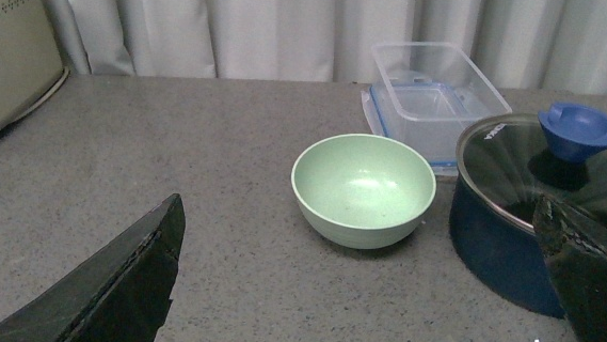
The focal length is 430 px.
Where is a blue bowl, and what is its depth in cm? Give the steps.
Position in the image: (577, 130)
Edges: (548, 144), (603, 112)
Size in the image = √((603 - 548)² + (144 - 112)²) = 64 px
Actual size ≈ 5.3 cm
Depth = focal length × actual size / size in the image = 430 × 5.3 / 64 = 35.6 cm
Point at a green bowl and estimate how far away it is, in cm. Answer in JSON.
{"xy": [364, 188], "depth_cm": 45.2}
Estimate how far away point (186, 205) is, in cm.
44.5
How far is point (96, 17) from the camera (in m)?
0.629
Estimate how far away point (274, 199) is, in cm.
45.3
